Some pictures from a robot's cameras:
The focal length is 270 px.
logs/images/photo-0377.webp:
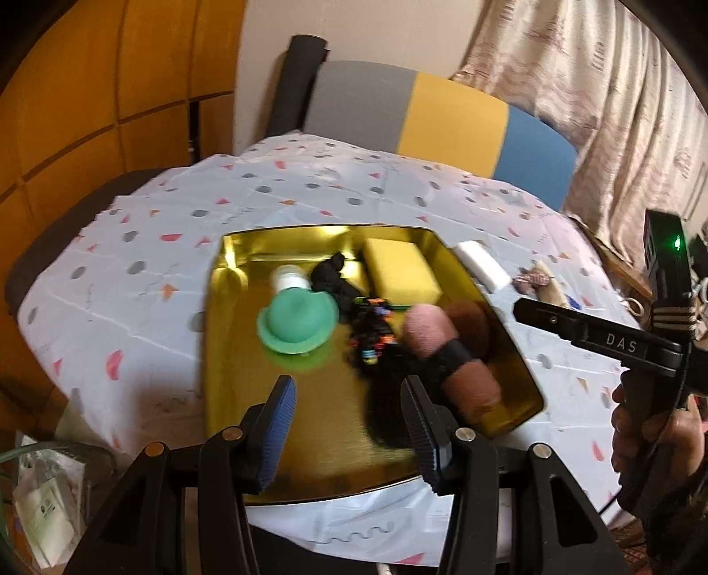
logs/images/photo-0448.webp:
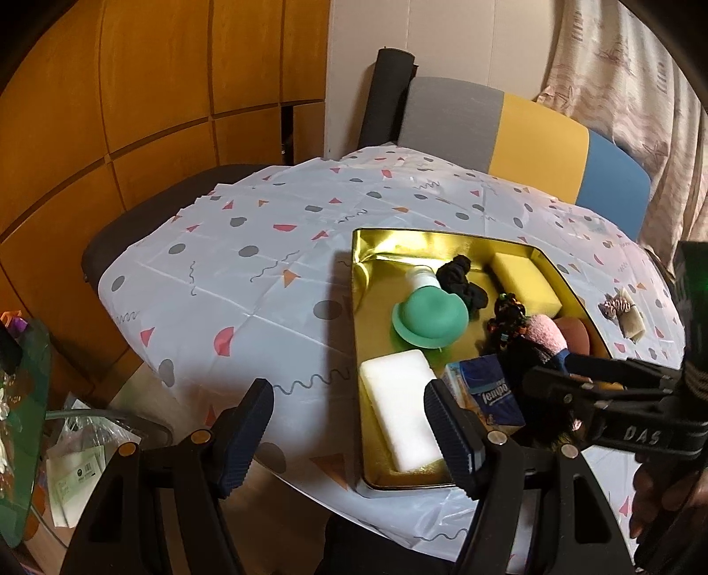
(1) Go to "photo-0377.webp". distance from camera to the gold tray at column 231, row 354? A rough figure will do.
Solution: 9 in.
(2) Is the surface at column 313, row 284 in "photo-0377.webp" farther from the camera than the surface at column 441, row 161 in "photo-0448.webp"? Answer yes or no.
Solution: No.
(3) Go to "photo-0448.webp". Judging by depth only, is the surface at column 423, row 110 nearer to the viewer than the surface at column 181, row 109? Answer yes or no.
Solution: No.
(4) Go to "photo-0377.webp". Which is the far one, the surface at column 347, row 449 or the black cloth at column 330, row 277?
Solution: The black cloth at column 330, row 277.
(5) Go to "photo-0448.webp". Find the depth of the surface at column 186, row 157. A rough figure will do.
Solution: 25 in.
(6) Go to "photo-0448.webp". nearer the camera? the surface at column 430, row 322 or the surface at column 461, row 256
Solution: The surface at column 430, row 322.
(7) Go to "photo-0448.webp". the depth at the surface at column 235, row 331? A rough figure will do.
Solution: 10 in.
